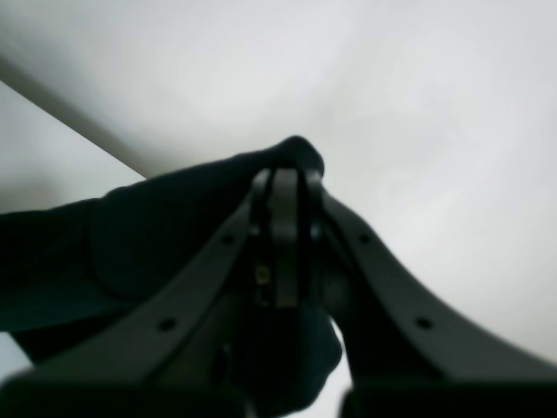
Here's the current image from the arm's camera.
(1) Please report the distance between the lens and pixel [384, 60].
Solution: 47.3 cm
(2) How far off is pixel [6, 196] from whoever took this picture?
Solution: 52.9 cm
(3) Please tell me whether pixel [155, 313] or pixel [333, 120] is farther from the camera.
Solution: pixel [333, 120]
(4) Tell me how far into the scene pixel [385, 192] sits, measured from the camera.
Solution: 60.0 cm
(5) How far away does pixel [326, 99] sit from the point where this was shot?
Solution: 53.1 cm
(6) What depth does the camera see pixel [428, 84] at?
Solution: 47.4 cm
